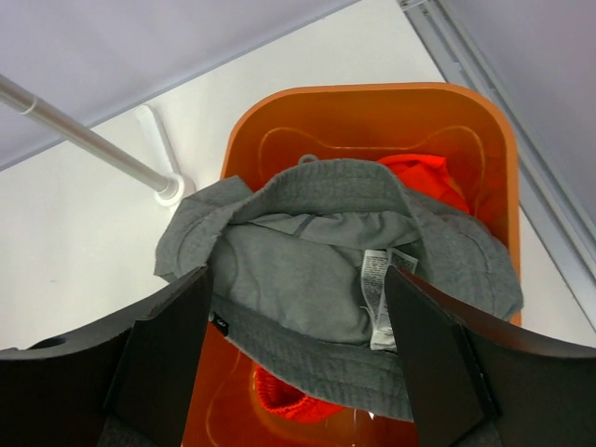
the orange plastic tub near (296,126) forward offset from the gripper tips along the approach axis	287 mm
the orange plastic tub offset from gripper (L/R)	left 3 mm
